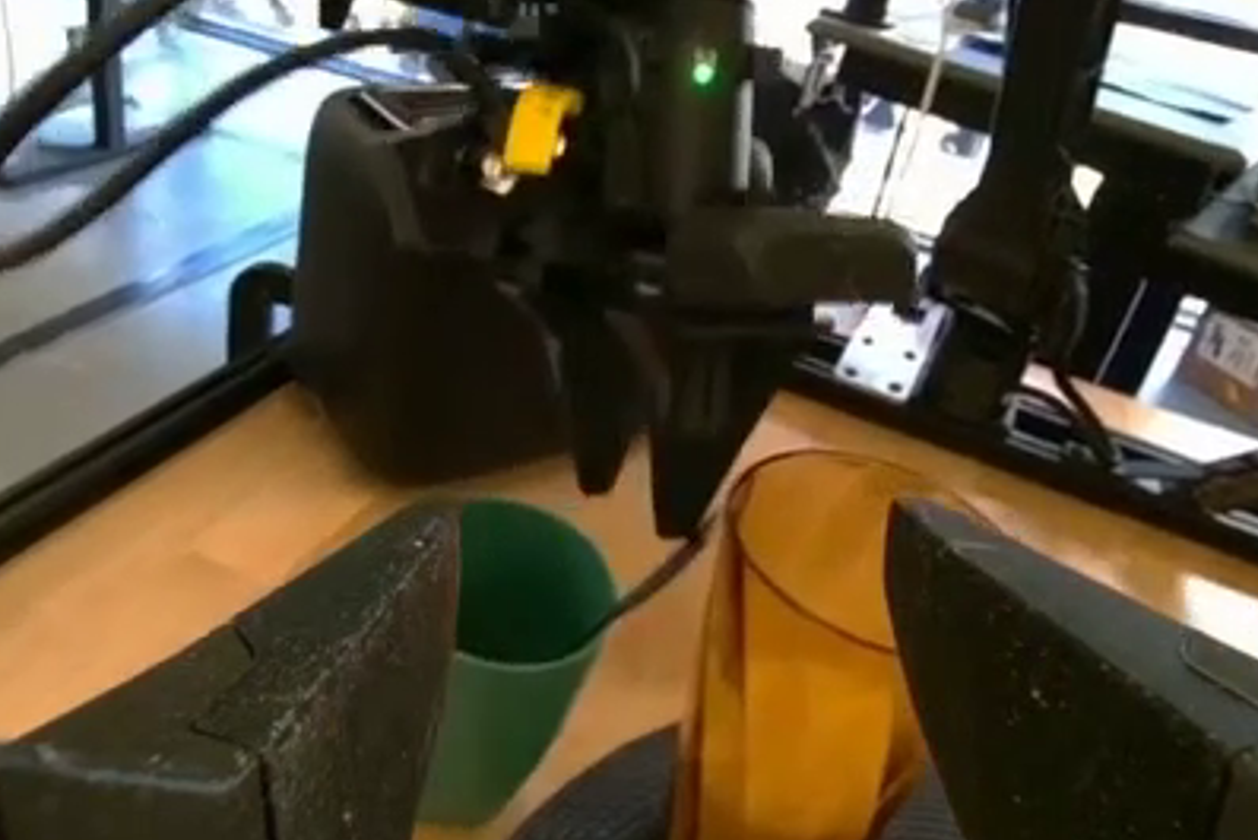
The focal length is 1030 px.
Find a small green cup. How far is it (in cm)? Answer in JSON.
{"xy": [540, 594], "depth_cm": 37.7}
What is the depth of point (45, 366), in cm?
204.7
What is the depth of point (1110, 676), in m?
0.068
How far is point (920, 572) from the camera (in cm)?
9.7
